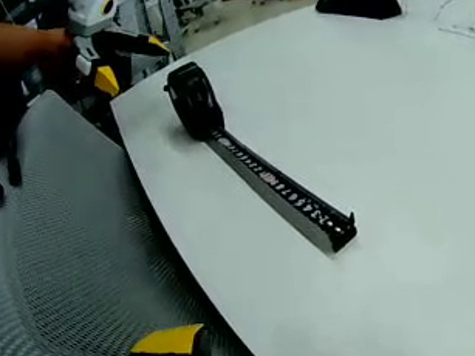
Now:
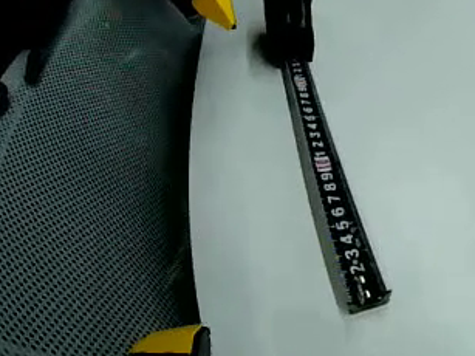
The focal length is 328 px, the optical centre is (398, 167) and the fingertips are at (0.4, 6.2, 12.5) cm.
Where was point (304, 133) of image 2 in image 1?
[247, 169]
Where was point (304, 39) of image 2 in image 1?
[214, 115]
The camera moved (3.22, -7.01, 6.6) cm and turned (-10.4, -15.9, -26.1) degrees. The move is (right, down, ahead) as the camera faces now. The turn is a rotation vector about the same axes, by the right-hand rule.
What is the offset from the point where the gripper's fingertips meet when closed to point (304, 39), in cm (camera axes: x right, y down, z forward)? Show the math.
In image 1: (214, 115)
Lens distortion: too large to triangulate
Estimated depth ≈ 28.5 cm
Right of the camera ≈ -8.9 cm
Down from the camera ≈ -12.1 cm
Offset = (right, down, depth) - fingertips = (-8.9, -12.1, 28.5) - (0.4, 6.2, 12.5) = (-9.3, -18.3, 16.0) cm
Would the fingertips close on that exact spot? no
